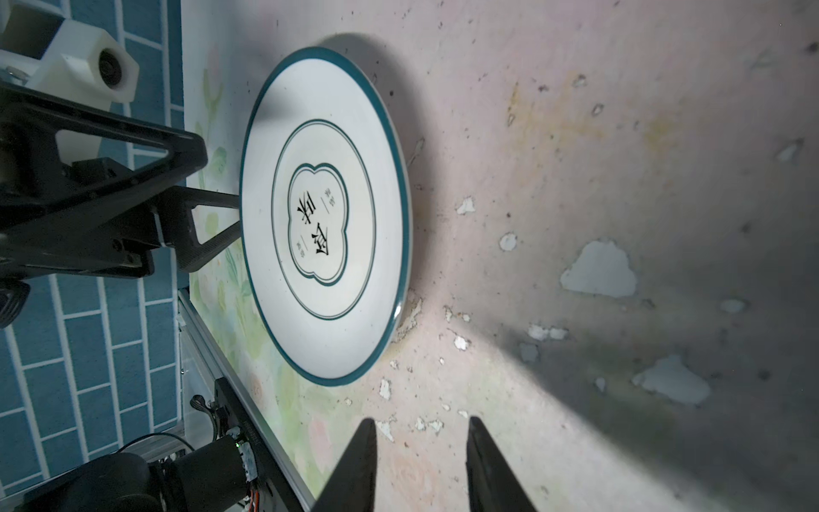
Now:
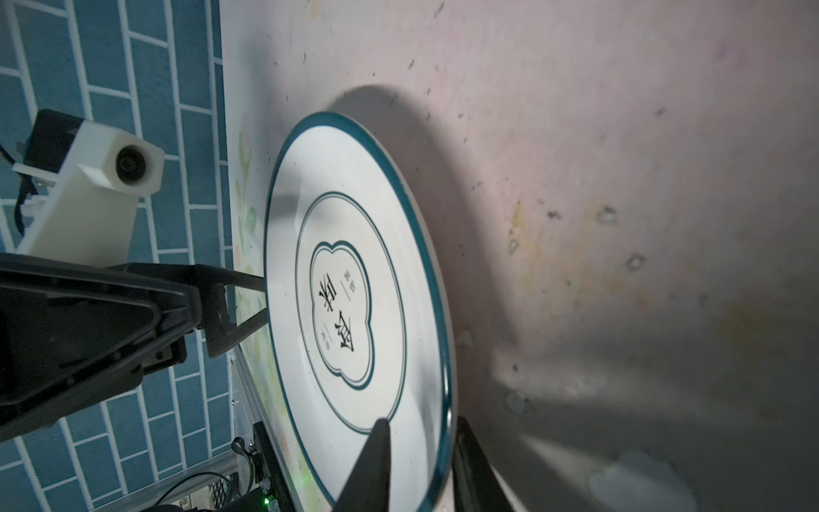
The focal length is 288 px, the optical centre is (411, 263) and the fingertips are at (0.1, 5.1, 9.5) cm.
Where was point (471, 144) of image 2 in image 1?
[479, 43]
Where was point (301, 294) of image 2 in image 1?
[277, 210]
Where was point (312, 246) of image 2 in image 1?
[293, 167]
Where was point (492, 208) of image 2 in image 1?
[495, 93]
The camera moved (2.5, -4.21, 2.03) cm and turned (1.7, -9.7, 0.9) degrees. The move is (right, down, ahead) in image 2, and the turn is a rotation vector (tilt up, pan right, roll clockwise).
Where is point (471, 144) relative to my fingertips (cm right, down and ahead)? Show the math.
In image 1: (479, 43)
Lens distortion: small, but non-square pixels can throw off triangulation
Estimated depth ≈ 8.5 cm
Right of the camera ≈ 1.8 cm
Down from the camera ≈ -3.3 cm
From the fingertips = (right, down, depth) - fingertips = (1.8, -3.3, 8.5) - (0.1, 5.1, 9.5) = (1.7, -8.4, -1.0) cm
If I closed now, would that point be between the fingertips? no
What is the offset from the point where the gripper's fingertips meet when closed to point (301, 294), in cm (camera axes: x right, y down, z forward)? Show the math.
In image 1: (277, 210)
Lens distortion: small, but non-square pixels can throw off triangulation
Estimated depth ≈ 18.6 cm
Right of the camera = (x - centre x) × depth / focal length = (301 - 411) × 18.6 / 288 = -7.1 cm
Down from the camera = (y - centre y) × depth / focal length = (294 - 263) × 18.6 / 288 = 2.0 cm
From the fingertips = (right, down, depth) - fingertips = (-7.1, 2.0, 18.6) - (0.1, 5.1, 9.5) = (-7.2, -3.1, 9.1) cm
If I closed now, would that point be between the fingertips? no
